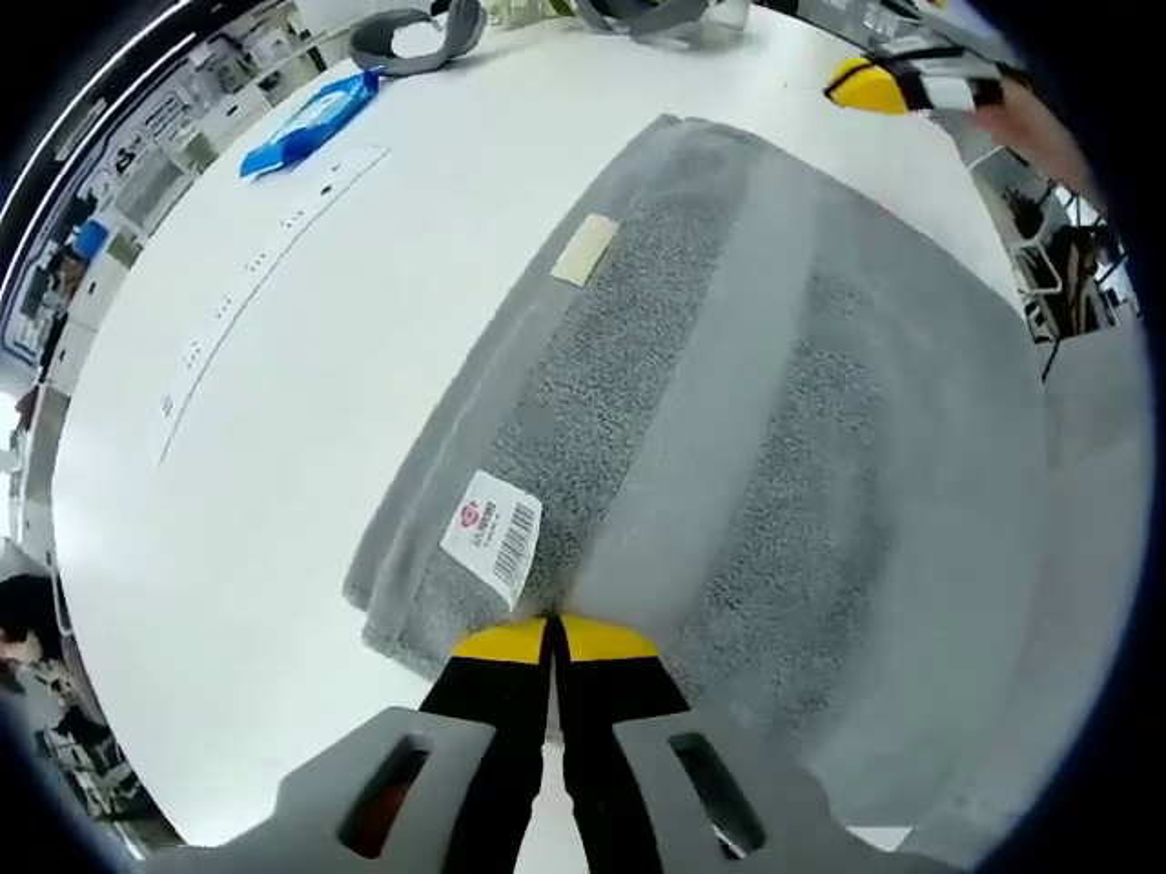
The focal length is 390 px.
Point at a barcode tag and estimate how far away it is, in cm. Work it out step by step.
Position in the image: (490, 536)
Opposite edges: (476, 577), (516, 489)
Apparent size = √((516 − 476)² + (577 − 489)²) = 97 px
Real size ≈ 3.2 cm
Depth = focal length × real size ÷ apparent size = 390 × 3.2 ÷ 97 = 12.9 cm
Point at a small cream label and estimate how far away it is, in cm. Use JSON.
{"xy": [583, 250], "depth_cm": 15.9}
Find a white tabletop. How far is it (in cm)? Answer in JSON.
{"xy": [276, 417], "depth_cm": 15.0}
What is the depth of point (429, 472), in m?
0.136
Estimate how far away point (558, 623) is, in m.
0.105
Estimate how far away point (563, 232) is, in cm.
16.3
